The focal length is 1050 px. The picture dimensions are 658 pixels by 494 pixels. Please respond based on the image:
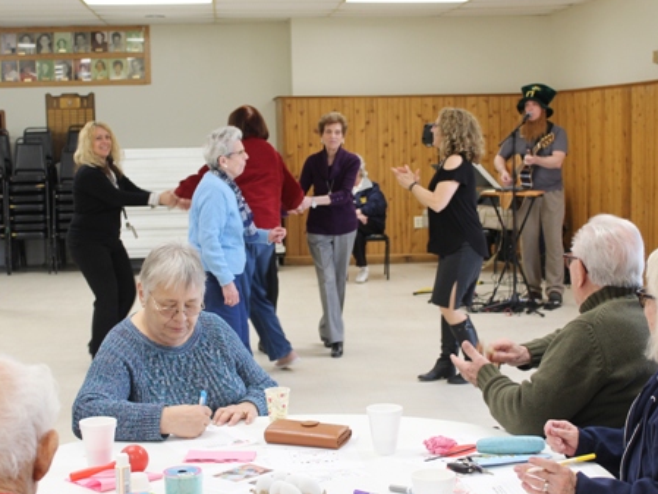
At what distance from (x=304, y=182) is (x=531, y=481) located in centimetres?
532

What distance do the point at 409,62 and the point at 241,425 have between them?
9919 millimetres

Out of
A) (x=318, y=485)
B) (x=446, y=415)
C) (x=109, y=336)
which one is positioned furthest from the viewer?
(x=446, y=415)

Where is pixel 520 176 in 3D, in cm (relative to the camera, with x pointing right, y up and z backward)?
(177, 65, -966)

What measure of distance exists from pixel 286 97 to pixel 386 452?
9.83 m

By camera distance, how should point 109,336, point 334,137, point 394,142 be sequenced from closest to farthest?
point 109,336 → point 334,137 → point 394,142

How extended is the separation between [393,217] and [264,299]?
238 inches

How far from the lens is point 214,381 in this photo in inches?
126

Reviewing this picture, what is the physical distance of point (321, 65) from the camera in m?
12.3

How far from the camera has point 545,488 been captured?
2.24m

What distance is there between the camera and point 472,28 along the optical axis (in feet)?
41.1

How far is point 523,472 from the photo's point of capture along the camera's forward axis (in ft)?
7.49

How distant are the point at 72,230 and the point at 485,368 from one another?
12.9ft

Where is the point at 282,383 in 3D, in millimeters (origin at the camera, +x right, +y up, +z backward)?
(-285, -829, -6410)

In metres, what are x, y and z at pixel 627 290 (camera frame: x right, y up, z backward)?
(0.87, -0.13, -3.06)

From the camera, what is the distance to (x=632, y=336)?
9.39 feet

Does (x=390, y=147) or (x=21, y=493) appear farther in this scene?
(x=390, y=147)

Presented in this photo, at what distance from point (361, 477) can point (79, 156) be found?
14.8ft

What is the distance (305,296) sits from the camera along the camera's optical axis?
9.99 m

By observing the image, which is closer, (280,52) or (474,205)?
(474,205)

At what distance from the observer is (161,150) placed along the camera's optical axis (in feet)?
41.1

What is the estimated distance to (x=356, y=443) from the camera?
278 cm

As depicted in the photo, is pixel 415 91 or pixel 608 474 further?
pixel 415 91
